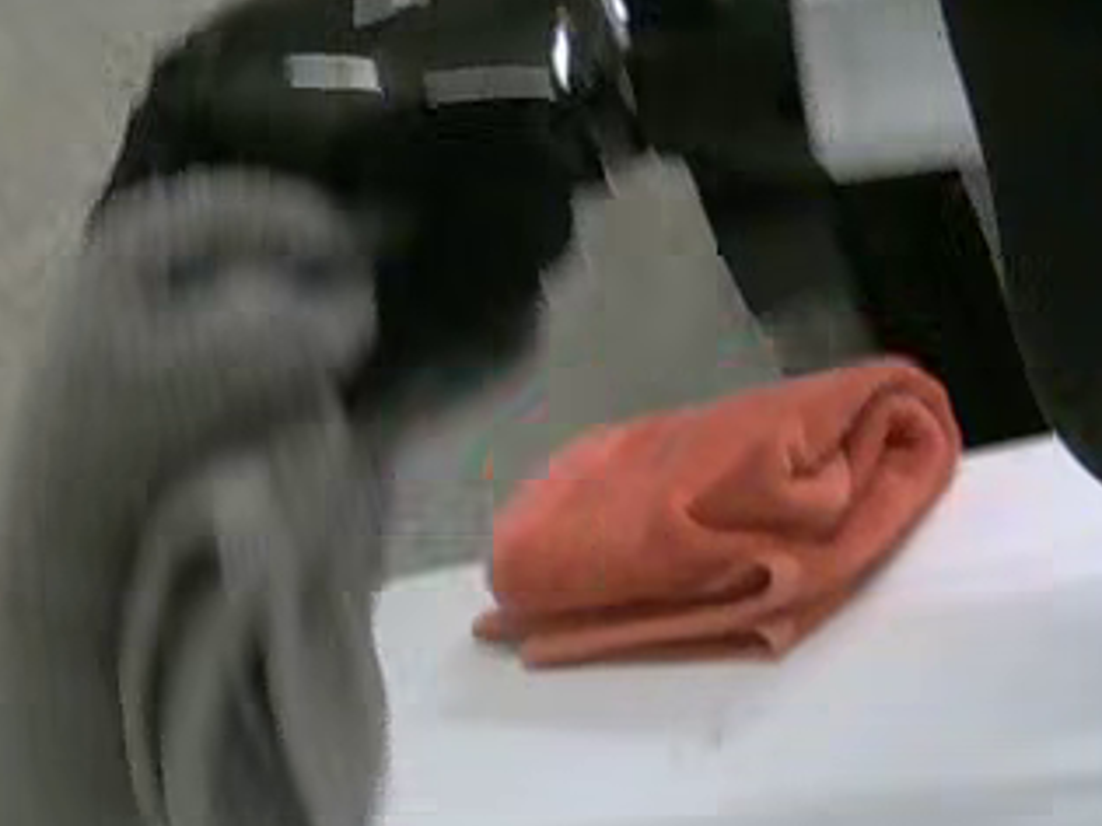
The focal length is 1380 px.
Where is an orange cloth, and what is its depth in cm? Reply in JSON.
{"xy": [732, 509], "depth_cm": 60.3}
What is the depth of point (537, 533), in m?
0.693
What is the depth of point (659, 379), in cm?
143.7
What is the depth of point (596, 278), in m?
1.390
